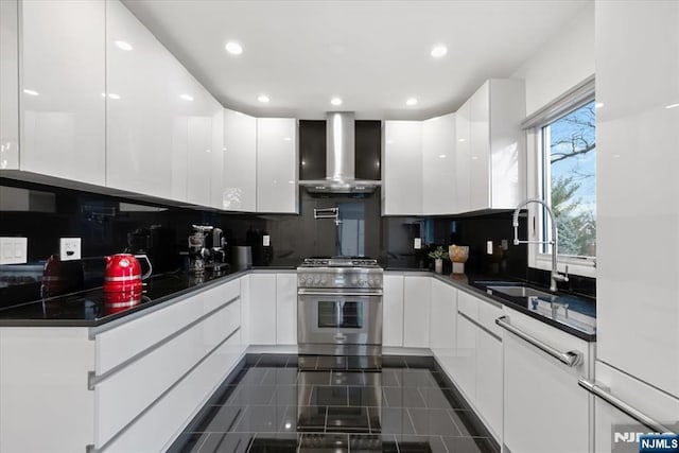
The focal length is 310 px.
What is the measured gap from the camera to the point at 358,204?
3650 mm

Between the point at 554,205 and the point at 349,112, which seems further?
the point at 349,112

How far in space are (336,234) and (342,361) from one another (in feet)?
4.43

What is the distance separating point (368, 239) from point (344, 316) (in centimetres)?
98

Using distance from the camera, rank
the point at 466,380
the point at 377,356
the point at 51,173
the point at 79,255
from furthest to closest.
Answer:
the point at 377,356 → the point at 466,380 → the point at 79,255 → the point at 51,173

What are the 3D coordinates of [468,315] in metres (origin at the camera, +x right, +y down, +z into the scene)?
(0.88, 0.61, 2.15)

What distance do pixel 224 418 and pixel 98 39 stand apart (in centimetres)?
224

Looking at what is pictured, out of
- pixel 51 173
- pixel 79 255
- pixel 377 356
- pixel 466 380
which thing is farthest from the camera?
pixel 377 356

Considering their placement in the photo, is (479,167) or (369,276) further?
(369,276)

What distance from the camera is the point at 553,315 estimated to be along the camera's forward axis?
1.30 m

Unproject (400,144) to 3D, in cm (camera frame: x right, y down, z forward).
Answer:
(65, -87, 333)

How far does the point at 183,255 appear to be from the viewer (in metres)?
2.88

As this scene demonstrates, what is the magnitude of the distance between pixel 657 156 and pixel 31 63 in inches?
80.3

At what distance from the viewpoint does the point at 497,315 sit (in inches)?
68.9

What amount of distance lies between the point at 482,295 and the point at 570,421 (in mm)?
853

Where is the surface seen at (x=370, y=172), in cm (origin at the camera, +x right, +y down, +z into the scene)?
(36, -62, 359)

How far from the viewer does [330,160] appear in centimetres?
335

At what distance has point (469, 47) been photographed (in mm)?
2170

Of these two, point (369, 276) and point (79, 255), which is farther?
point (369, 276)

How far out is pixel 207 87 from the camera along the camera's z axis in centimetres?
288

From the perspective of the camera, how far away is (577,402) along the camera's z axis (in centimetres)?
109

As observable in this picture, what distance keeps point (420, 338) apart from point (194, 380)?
6.55 ft

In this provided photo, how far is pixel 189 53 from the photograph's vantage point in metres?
2.29
